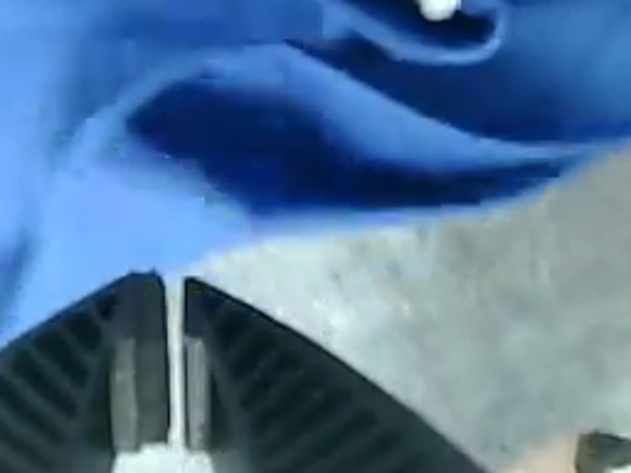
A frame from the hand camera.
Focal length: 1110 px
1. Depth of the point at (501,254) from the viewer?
roughly 203 millimeters
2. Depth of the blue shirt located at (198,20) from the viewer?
roughly 156 millimeters
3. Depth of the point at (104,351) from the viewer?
roughly 115 millimeters
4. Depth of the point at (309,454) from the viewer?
roughly 106 millimeters
